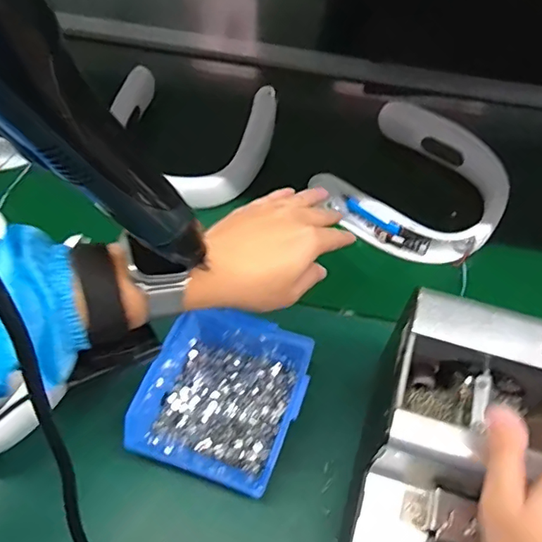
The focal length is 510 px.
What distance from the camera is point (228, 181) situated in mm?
611

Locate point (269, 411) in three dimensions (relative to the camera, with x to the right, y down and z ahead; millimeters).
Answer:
(-2, 128, 457)

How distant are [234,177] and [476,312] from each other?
34.4 cm

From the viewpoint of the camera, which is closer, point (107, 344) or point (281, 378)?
point (107, 344)

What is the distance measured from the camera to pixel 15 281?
0.281 metres

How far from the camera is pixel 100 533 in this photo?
0.416m

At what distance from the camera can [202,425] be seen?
45.2 cm

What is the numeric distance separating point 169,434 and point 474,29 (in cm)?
77.0

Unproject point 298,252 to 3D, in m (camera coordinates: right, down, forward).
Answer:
(0.021, -0.013, 0.379)

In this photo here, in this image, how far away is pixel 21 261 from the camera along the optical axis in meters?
0.289

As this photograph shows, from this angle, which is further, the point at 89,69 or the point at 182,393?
the point at 89,69

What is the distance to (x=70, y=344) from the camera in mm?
309

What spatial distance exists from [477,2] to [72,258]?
2.570 feet

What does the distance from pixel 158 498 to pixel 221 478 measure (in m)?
0.058

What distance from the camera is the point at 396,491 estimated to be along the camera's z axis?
0.358 meters

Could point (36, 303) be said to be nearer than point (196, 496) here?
Yes

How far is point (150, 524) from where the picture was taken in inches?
16.56

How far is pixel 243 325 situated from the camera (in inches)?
20.09

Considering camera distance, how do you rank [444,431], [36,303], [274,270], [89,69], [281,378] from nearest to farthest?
[36,303] → [444,431] → [274,270] → [281,378] → [89,69]

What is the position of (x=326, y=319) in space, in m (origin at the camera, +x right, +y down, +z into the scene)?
(0.055, 0.050, 0.507)

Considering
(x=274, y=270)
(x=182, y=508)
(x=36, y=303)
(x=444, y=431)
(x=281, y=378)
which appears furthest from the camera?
(x=281, y=378)

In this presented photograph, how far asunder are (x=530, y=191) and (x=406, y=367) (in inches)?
26.73

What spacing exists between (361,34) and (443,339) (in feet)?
2.137
